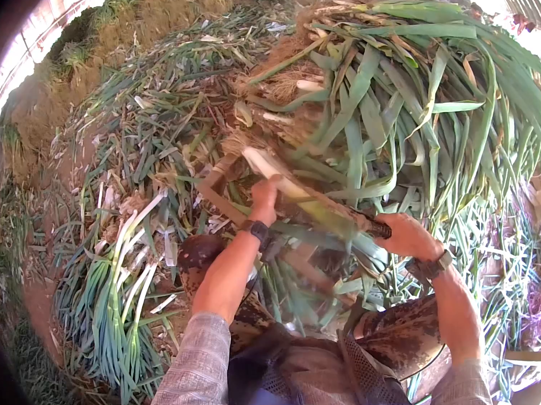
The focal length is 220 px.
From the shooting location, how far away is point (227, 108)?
110.4cm

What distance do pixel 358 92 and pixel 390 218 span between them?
266 millimetres

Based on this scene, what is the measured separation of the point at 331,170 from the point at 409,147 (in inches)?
8.52

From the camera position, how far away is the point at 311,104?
0.526 meters

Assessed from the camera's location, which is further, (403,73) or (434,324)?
(403,73)

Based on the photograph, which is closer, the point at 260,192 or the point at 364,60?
the point at 364,60

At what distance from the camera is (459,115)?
0.316m

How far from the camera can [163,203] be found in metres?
0.914

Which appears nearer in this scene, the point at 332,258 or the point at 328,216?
the point at 328,216

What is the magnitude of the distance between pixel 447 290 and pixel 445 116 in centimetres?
35.2

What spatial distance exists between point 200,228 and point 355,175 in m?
0.732

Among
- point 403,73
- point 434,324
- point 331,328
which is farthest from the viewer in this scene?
point 331,328

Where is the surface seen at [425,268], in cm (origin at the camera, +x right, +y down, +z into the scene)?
(27.7, 12.2, 31.6)

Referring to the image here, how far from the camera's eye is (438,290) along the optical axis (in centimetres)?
28.2

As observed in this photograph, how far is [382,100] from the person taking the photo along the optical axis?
0.408 m

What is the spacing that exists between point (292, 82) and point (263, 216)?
1.126 feet

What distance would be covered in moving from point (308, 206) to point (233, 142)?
27.9 centimetres

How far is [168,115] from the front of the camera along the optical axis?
3.547 ft

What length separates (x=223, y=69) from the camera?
125.0cm

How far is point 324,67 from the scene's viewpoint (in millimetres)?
461

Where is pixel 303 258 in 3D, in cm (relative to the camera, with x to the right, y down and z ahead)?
(8.3, 14.3, 55.3)

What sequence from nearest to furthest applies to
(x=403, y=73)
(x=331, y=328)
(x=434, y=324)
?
(x=434, y=324), (x=403, y=73), (x=331, y=328)

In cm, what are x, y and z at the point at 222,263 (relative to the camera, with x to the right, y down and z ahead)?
(-8.7, 10.7, 37.5)
